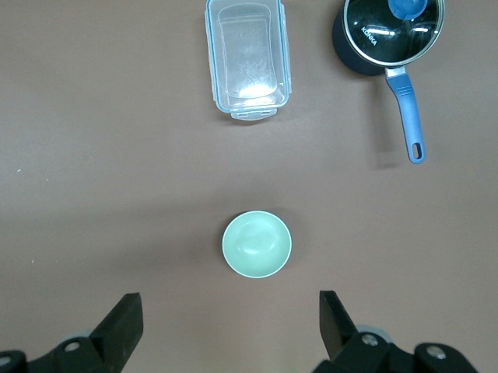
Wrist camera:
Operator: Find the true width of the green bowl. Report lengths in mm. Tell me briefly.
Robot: 137 mm wide.
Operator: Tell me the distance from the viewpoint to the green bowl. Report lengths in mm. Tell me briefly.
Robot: Maybe 622 mm.
